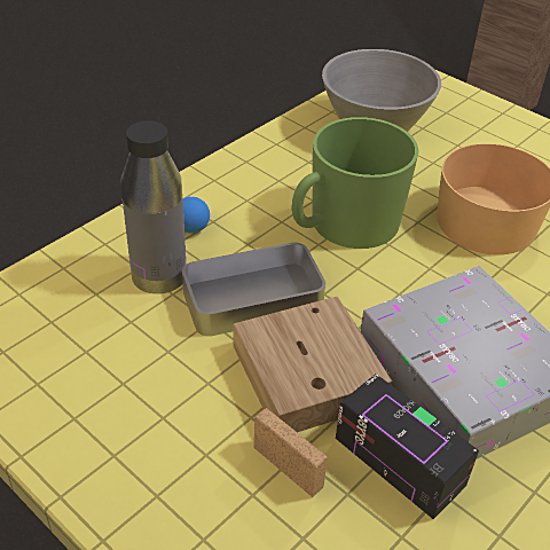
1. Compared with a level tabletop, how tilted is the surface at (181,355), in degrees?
0 deg
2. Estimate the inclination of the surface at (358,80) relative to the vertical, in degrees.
26 deg
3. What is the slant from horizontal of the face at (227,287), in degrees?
0 deg
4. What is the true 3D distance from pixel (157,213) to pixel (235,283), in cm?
10 centimeters
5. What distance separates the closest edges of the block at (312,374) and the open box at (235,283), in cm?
1 centimeter
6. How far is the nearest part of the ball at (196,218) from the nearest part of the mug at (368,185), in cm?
8 centimeters
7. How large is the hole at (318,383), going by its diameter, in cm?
1 centimeter
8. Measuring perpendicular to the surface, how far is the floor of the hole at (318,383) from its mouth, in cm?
1 centimeter
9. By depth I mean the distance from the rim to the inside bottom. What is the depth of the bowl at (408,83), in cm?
6 centimeters
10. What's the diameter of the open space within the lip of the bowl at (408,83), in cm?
11 centimeters
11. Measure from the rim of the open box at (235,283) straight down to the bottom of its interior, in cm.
2 centimeters
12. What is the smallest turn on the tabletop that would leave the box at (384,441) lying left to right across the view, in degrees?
46 deg
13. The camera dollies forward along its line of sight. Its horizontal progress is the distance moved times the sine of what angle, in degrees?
47 deg
